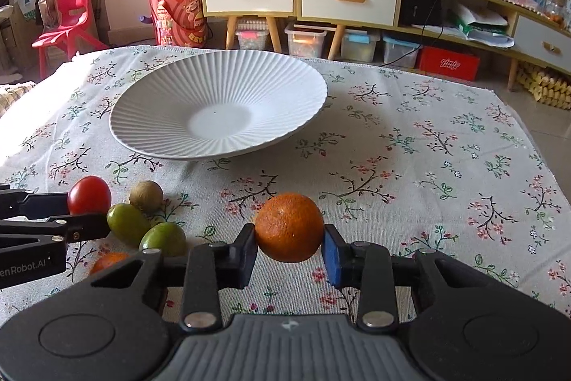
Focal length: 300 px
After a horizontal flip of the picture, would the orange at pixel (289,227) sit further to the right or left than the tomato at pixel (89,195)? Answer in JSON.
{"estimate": "left"}
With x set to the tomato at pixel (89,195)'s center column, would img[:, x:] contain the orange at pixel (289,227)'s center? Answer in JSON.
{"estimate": "yes"}
